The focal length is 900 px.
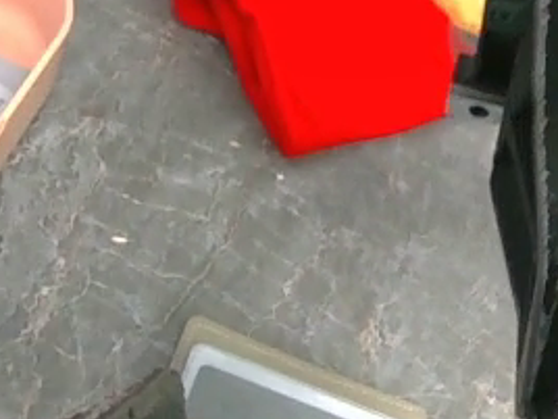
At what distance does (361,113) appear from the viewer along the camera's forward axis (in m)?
0.433

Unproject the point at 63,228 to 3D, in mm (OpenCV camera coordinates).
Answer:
(-79, 8, 361)

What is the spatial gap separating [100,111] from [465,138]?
183 millimetres

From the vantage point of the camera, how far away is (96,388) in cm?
33.2

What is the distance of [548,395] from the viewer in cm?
21.3

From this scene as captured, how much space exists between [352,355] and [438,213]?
9.4cm

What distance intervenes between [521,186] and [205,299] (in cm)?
15.8

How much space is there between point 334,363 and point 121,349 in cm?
8.4

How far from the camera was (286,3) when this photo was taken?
430 millimetres

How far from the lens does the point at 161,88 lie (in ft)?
1.351

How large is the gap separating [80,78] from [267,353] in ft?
0.461

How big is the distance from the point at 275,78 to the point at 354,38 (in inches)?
2.48

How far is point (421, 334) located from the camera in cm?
39.1

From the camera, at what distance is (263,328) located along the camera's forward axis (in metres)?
0.367

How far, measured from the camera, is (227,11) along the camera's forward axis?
1.394 ft

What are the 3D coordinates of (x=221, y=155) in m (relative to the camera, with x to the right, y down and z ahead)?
(-0.023, -0.023, 0.404)

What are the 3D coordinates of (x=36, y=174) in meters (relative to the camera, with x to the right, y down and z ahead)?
(-0.090, -0.013, 0.369)

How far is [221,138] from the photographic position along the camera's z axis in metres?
0.409
